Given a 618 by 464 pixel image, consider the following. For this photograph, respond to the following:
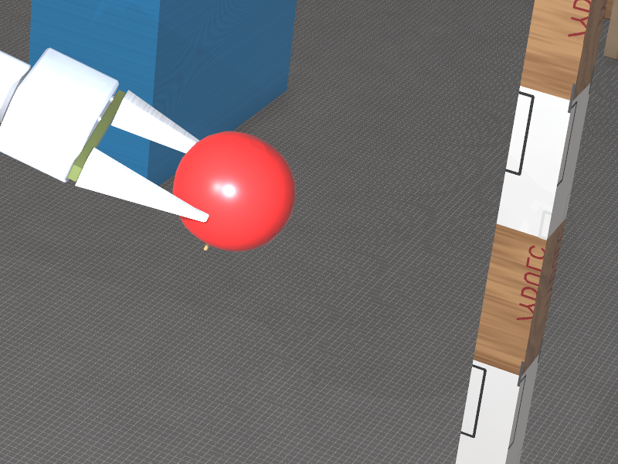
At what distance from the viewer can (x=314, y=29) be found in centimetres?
387.6

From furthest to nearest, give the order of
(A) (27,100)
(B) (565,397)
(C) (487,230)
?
(C) (487,230), (B) (565,397), (A) (27,100)

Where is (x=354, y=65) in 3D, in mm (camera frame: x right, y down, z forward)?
(86, -311, 3749)

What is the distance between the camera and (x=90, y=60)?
3.15m

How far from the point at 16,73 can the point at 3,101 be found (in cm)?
1.9

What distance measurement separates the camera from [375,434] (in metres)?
2.69

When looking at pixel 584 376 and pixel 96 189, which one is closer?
pixel 96 189

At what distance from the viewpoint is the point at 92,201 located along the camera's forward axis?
3180 mm

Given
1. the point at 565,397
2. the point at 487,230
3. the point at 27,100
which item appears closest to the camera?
the point at 27,100

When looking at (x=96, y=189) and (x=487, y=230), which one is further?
(x=487, y=230)

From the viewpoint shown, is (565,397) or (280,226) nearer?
(280,226)

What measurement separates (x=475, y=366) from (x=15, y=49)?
2.00 m

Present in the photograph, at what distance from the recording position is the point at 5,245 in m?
3.03

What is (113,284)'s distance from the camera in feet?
9.72

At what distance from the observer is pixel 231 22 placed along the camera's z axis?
3304 mm

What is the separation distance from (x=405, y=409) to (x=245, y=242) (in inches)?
60.93

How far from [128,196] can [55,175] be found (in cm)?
5.0

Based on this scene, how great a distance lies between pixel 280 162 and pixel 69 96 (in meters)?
0.14

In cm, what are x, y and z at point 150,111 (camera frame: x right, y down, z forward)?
(-10.2, -7.7, 129.0)

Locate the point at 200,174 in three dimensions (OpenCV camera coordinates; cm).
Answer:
(-6.6, -3.5, 122.4)

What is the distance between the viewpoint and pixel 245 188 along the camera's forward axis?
1218mm

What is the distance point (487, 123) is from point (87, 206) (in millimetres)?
806

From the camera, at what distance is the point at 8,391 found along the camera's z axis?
8.832 feet
